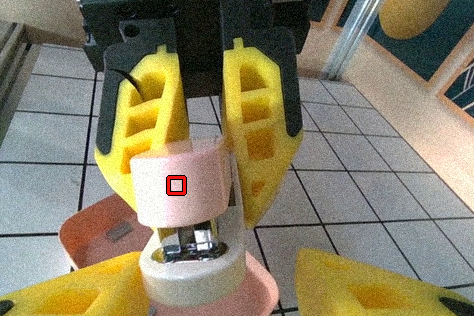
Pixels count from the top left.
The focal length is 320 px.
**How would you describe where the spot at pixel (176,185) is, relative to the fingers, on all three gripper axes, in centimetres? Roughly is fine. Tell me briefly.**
The move is 1 cm left, 4 cm up and 1 cm back.

